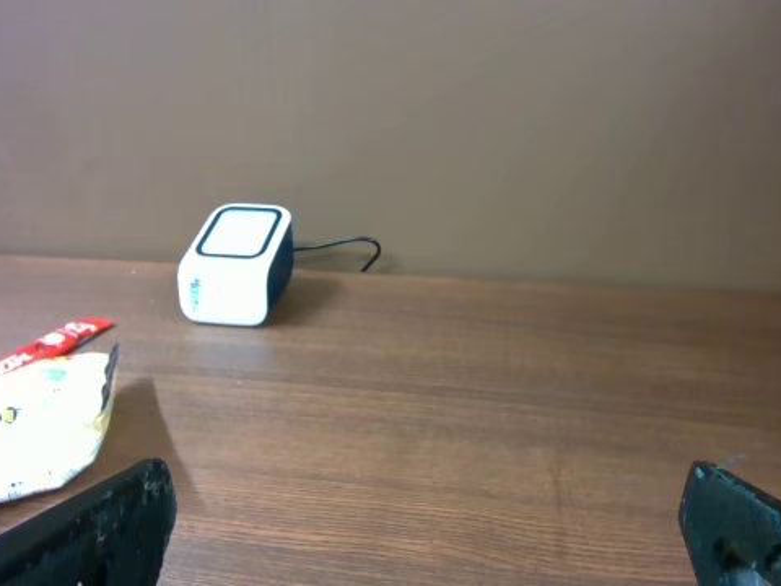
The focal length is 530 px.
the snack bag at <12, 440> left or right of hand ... Left
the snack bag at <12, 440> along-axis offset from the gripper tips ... 17 centimetres
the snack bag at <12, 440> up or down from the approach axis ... Down
